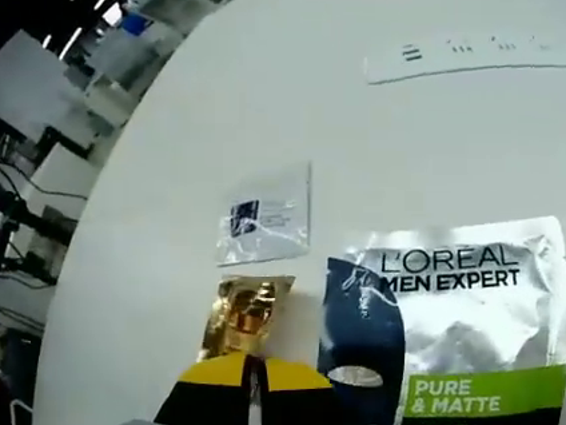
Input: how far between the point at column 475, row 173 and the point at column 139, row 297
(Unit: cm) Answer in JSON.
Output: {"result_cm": 25.0}
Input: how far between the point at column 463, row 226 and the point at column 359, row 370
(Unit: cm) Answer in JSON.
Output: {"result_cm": 8.0}
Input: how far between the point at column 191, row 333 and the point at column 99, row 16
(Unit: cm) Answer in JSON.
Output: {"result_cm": 555.8}
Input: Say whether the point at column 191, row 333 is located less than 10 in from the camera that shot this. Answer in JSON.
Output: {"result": true}
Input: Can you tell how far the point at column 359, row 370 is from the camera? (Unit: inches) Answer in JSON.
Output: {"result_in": 4.1}
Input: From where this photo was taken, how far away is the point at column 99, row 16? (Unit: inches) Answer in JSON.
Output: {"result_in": 127.1}
